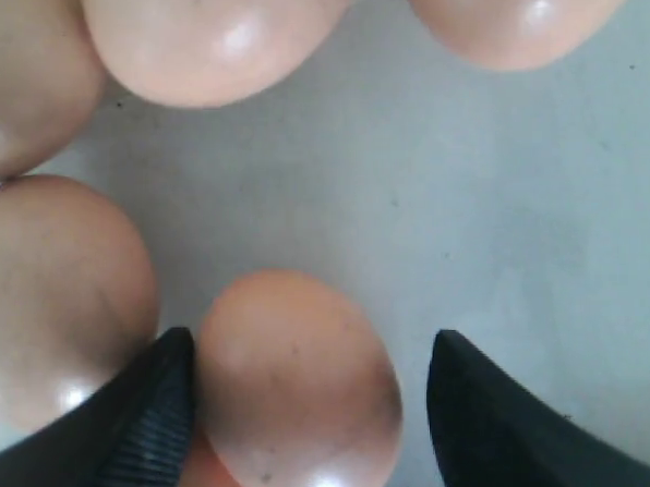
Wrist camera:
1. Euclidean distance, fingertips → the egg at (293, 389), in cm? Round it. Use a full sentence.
Right now, the egg at (293, 389) is 2 cm from the gripper tips.
